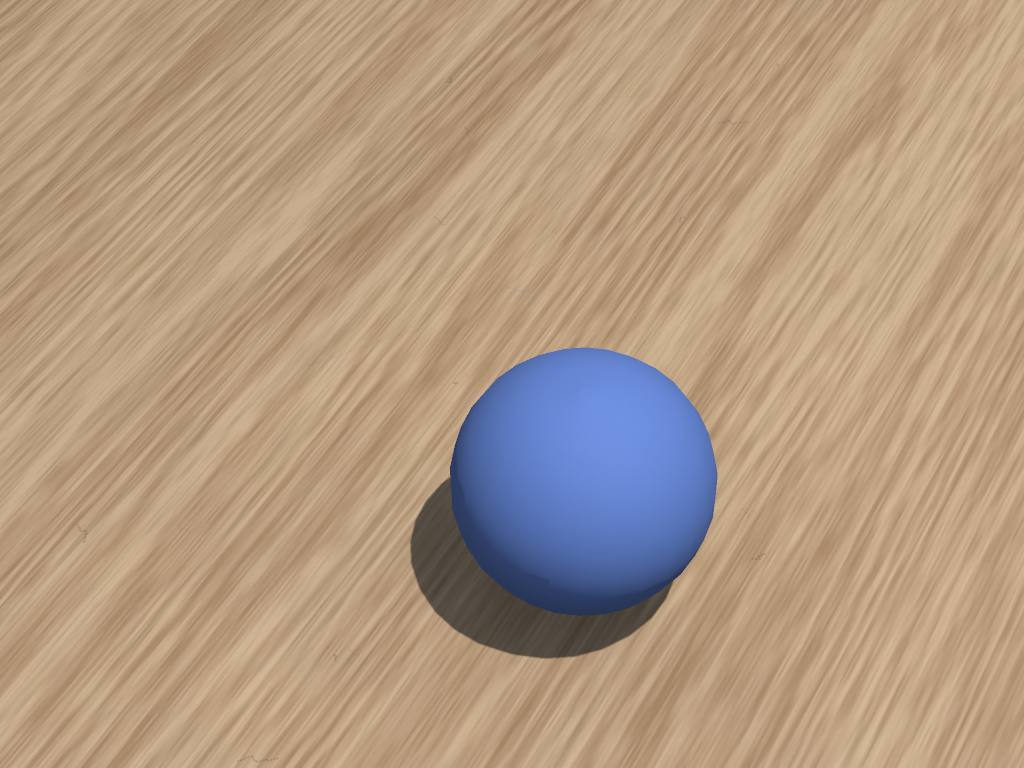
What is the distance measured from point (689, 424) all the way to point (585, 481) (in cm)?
2.4

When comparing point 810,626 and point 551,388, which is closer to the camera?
point 551,388

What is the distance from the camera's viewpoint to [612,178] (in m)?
0.42

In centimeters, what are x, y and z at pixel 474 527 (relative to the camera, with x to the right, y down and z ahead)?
(-0.6, 2.4, 31.7)

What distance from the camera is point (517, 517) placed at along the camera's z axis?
309 mm

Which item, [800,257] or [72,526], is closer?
[72,526]

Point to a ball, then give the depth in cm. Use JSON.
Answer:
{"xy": [583, 481], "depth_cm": 30.6}

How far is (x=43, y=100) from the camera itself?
17.11 inches

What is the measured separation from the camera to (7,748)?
321 millimetres

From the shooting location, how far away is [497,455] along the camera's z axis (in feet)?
1.02

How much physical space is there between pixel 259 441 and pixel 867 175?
0.15 meters

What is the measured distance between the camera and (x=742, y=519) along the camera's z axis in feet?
1.16

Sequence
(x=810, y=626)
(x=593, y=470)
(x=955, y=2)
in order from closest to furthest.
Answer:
(x=593, y=470)
(x=810, y=626)
(x=955, y=2)

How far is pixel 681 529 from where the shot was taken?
314mm

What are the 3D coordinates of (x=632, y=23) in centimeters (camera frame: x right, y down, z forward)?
(2.9, -8.7, 45.2)

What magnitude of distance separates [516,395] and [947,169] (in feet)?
0.49

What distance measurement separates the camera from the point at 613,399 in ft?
1.02

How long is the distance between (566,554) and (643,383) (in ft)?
0.11
